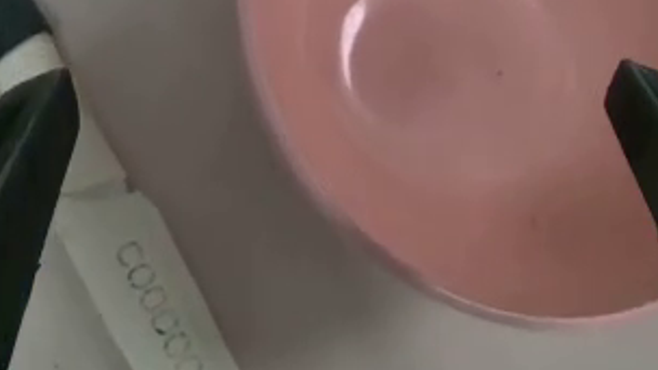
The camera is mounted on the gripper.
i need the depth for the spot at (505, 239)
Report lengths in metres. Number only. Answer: 0.202
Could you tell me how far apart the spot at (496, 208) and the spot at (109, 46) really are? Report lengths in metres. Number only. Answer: 0.121
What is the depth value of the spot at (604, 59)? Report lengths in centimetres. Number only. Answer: 22.5
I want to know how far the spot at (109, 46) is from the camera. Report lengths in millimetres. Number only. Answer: 193
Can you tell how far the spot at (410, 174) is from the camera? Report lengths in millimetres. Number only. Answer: 217
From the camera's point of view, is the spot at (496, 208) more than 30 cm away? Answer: No
